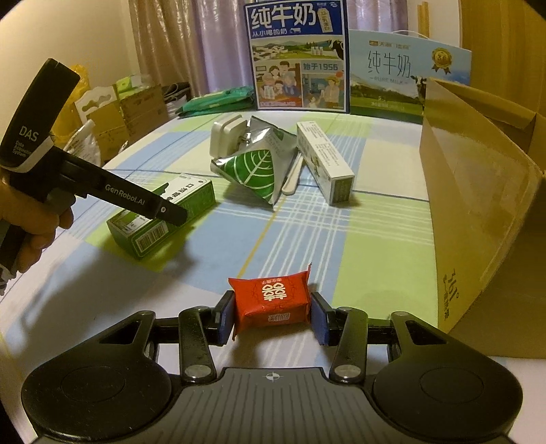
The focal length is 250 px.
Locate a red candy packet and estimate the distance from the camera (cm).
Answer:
(271, 301), 13.1 cm

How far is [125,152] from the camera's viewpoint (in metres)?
0.480

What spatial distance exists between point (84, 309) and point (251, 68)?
569 mm

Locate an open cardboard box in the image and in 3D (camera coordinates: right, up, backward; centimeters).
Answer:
(478, 205), at (11.8, 1.8, -11.0)

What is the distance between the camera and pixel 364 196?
0.271 metres

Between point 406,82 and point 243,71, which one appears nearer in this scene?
point 406,82

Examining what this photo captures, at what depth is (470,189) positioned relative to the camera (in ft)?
0.405

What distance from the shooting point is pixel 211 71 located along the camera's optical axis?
135.7 cm

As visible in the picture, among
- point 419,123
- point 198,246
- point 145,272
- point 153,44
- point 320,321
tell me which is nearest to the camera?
point 320,321

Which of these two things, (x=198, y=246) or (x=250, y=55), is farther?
(x=250, y=55)

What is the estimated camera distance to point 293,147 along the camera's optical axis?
34.9 centimetres

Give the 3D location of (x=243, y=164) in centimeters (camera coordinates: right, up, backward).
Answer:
(-3.1, 7.9, -27.3)

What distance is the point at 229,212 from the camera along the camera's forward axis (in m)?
0.272

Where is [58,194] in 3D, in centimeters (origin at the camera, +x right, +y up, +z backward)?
(-15.4, 3.1, -13.5)

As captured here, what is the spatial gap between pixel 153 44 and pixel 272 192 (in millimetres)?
1899

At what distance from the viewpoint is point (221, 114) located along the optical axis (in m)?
0.577

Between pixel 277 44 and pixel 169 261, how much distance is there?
0.505 meters

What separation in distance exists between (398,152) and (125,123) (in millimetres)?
1137

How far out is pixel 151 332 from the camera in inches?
2.94

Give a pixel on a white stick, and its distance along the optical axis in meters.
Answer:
(293, 178), 0.306 meters
